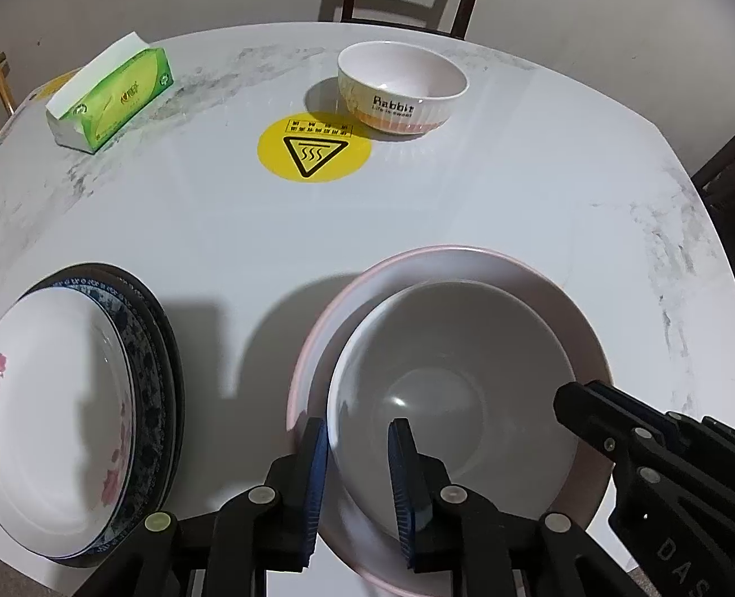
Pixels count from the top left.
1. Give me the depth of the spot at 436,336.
15.5 cm.
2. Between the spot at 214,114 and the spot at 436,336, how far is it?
30.4 cm.
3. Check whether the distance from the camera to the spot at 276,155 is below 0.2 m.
No.
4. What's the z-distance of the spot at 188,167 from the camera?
25.6 cm.
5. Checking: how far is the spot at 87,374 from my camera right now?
17.2 cm.
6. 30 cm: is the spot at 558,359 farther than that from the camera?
No.
